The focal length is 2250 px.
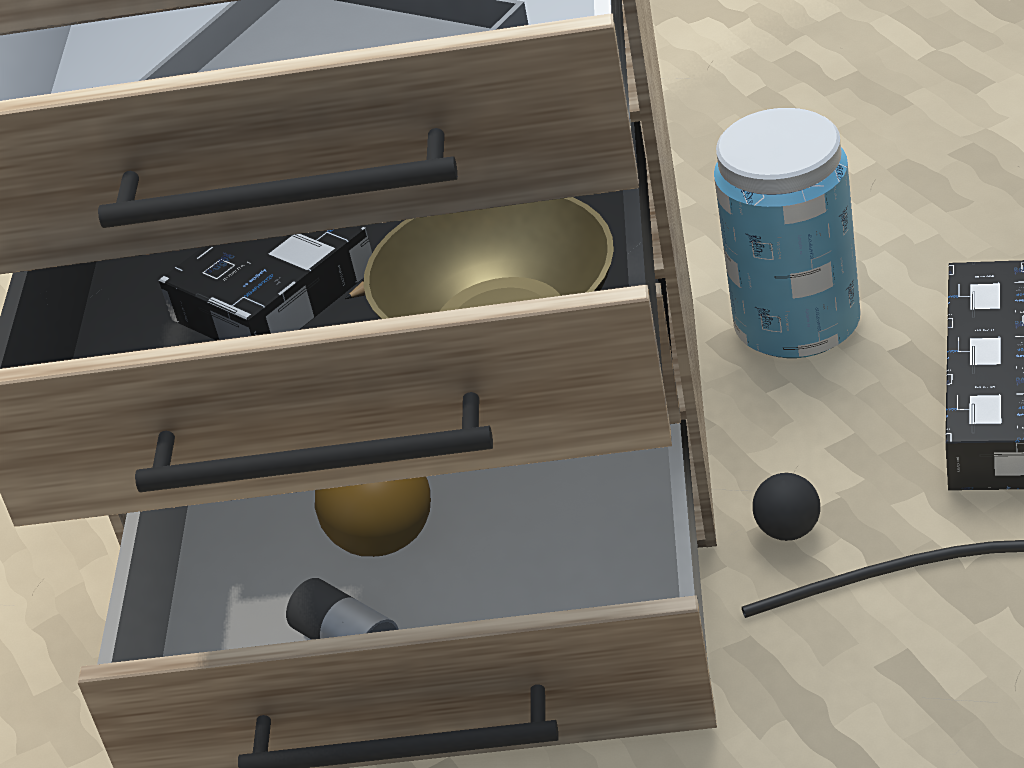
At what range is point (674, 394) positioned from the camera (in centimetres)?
124.2

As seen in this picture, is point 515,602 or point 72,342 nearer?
point 72,342

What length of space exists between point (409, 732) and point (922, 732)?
275mm

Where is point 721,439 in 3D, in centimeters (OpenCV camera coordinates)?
(13.1, 3.5, 140.3)

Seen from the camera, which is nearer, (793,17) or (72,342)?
(72,342)

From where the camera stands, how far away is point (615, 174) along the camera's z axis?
1078mm

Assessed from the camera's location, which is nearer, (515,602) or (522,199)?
(522,199)

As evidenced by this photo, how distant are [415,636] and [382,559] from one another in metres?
0.19

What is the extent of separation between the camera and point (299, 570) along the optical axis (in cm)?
136.2

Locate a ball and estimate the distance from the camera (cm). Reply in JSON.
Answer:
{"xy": [786, 506], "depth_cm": 129.8}

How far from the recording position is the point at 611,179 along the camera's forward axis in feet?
3.54

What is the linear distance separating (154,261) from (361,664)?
0.884 ft

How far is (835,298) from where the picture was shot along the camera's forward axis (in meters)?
1.42

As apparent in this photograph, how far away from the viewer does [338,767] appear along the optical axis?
4.050ft

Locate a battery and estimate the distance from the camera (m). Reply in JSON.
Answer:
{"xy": [331, 612], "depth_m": 1.283}

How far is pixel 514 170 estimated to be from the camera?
1077 mm

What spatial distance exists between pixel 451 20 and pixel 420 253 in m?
0.13

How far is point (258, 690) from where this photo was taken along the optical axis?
47.05 inches

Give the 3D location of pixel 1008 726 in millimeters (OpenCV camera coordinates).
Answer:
(263, 182, 1191)
